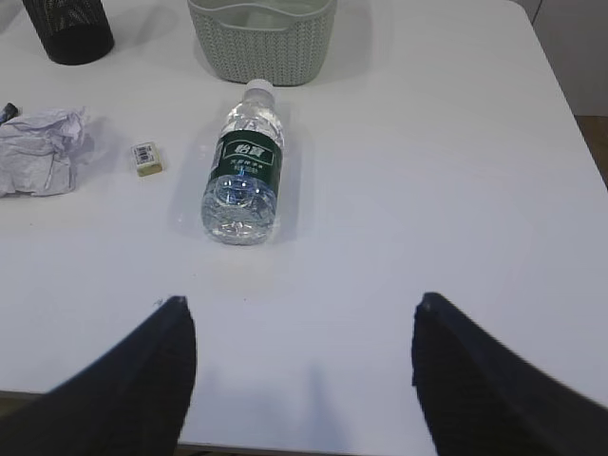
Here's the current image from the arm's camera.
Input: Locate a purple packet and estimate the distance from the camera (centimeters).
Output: This photo doesn't show any purple packet.
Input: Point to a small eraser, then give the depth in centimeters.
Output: (x=146, y=160), 44.2 cm
